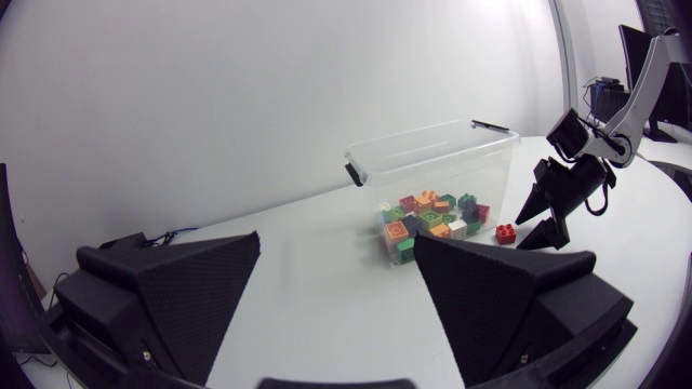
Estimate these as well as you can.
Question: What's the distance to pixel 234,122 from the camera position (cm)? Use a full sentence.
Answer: In this image, the depth of pixel 234,122 is roughly 62.3 cm.

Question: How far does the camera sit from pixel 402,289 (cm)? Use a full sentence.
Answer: Pixel 402,289 lies at roughly 33.1 cm from the camera.

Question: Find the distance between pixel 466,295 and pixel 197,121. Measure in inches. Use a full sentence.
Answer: The distance from pixel 466,295 to pixel 197,121 is 27.9 in.

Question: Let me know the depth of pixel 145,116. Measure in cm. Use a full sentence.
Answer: The camera sees pixel 145,116 at a depth of 54.5 cm.

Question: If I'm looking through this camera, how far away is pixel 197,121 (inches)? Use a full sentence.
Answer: The depth of pixel 197,121 is 23.4 in.

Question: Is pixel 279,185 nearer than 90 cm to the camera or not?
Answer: Yes

